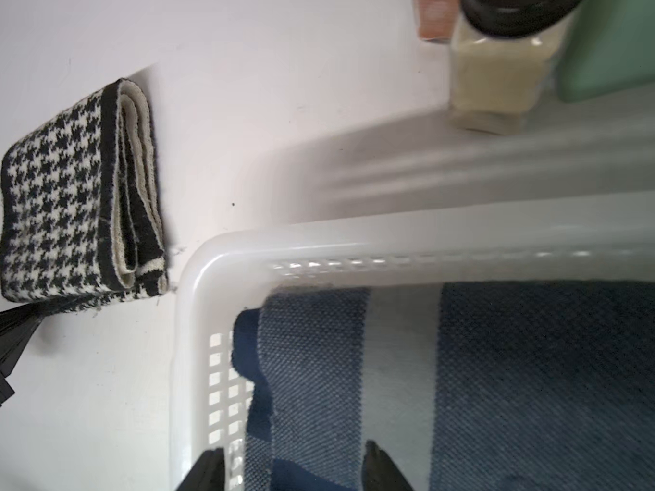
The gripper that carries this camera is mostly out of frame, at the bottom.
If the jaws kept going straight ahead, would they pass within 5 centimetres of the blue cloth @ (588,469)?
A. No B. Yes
A
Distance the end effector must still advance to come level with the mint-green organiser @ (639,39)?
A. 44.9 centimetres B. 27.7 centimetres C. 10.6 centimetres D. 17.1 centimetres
C
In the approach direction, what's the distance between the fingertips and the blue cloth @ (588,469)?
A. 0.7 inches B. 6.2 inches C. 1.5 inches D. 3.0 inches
A
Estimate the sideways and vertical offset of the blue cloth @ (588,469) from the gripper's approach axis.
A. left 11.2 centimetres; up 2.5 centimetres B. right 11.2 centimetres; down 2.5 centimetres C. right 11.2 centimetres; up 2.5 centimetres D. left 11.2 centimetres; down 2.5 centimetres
B
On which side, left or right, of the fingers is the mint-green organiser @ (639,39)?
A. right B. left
A
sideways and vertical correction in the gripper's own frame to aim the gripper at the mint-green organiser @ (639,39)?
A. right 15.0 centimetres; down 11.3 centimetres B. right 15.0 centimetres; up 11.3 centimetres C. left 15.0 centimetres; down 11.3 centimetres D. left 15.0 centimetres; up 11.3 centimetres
B
